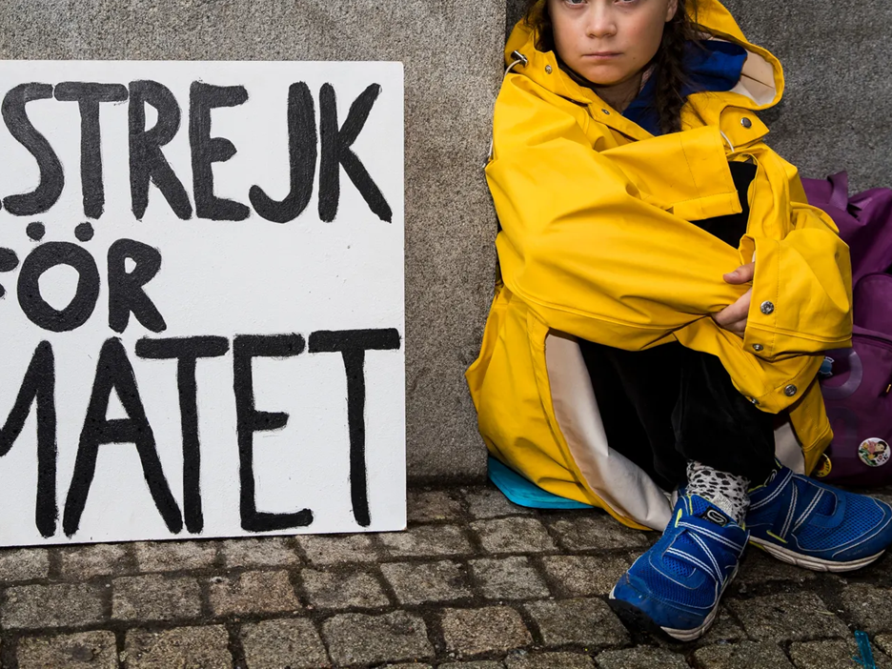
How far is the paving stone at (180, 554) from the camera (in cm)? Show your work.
Edges: (135, 557), (216, 554)
Real size ≈ 19.5 cm
Size in the image = √((216 - 135)² + (557 - 554)²) = 81 px
Focal length ≈ 1090 px
Depth = focal length × real size / size in the image = 1090 × 19.5 / 81 = 262.4 cm
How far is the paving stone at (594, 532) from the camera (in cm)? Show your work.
Edges: (560, 539), (646, 536)
Real size ≈ 22.0 cm
Size in the image = √((646 - 560)² + (539 - 536)²) = 86 px
Depth = focal length × real size / size in the image = 1090 × 22.0 / 86 = 278.8 cm
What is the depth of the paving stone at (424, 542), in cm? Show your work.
Edges: (383, 543), (467, 539)
Real size ≈ 20.8 cm
Size in the image = √((467 - 383)² + (543 - 539)²) = 84 px
Depth = focal length × real size / size in the image = 1090 × 20.8 / 84 = 269.9 cm
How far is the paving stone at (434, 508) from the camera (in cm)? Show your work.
Edges: (407, 508), (460, 504)
Real size ≈ 14.1 cm
Size in the image = √((460 - 407)² + (508 - 504)²) = 53 px
Depth = focal length × real size / size in the image = 1090 × 14.1 / 53 = 290.0 cm
